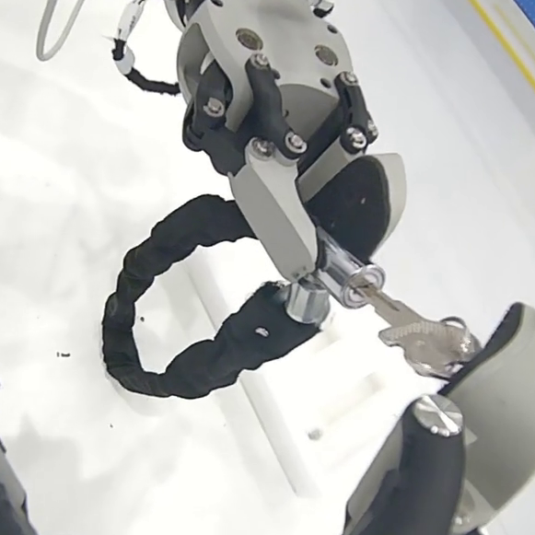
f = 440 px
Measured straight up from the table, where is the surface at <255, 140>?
30.1 cm
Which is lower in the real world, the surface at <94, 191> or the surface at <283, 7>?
the surface at <94, 191>
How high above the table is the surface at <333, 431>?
3.2 cm
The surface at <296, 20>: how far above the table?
31.0 cm
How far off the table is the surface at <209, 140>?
29.2 cm
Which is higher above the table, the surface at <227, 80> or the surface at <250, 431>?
the surface at <227, 80>
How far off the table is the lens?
42.3 cm
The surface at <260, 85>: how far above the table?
31.2 cm
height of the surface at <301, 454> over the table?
3.2 cm
